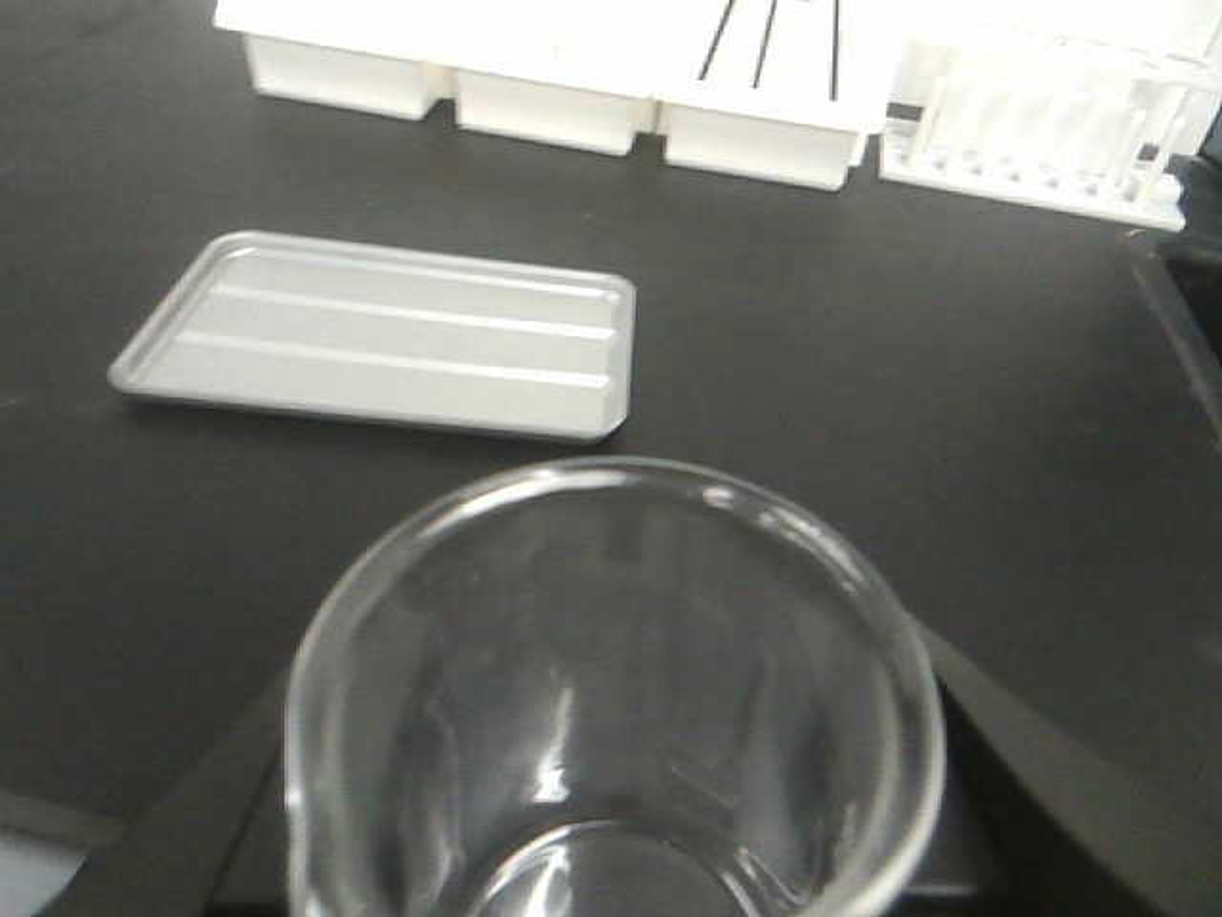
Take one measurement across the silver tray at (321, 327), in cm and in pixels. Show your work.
Physical size ≈ 23.7 cm
Endpoints: (153, 309), (631, 361)
Size in the image = sqrt((631 - 153)^2 + (361 - 309)^2) = 481 px
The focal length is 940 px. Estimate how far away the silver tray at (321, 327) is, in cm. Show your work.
Distance from the camera = focal length * physical size / size in the image = 940 * 23.7 / 481 = 46.3 cm
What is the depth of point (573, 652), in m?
0.12
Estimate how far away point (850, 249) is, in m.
0.62
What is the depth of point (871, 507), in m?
0.43
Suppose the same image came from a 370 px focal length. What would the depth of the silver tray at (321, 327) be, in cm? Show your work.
Distance from the camera = focal length * physical size / size in the image = 370 * 23.7 / 481 = 18.2 cm
